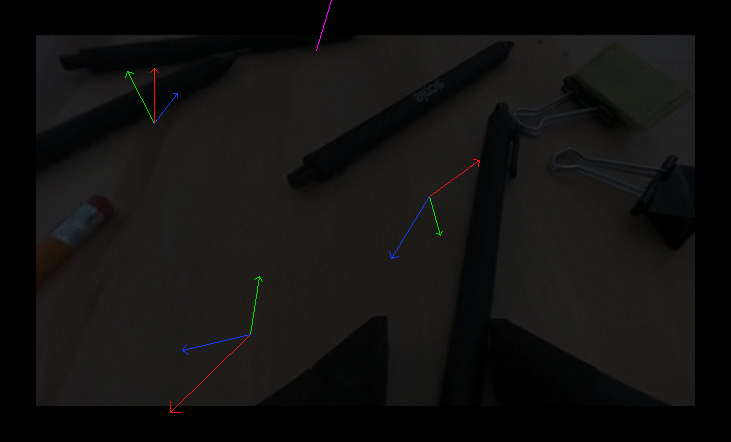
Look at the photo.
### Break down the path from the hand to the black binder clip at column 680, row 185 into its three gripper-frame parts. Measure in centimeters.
right: 7.6; up: 3.5; forward: 3.0

